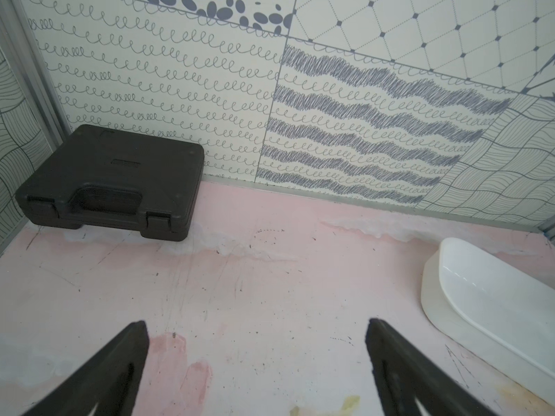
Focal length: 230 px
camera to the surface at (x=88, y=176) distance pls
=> The camera depth at the surface at (x=88, y=176) is 13.1 inches.
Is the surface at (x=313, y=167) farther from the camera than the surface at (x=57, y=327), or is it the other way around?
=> Comparing the surface at (x=57, y=327) and the surface at (x=313, y=167), the more distant object is the surface at (x=313, y=167).
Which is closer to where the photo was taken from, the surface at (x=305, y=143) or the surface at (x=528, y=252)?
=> Between the surface at (x=528, y=252) and the surface at (x=305, y=143), the nearer to the camera turns out to be the surface at (x=305, y=143).
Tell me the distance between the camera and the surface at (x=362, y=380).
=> From the lens, the surface at (x=362, y=380) is about 12.5 inches away.
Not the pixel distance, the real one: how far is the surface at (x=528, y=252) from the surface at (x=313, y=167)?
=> In the real scene, the surface at (x=528, y=252) and the surface at (x=313, y=167) are separated by 21.1 inches, point to point.
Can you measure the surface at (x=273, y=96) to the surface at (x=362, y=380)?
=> The Euclidean distance from the surface at (x=273, y=96) to the surface at (x=362, y=380) measures 16.5 inches.
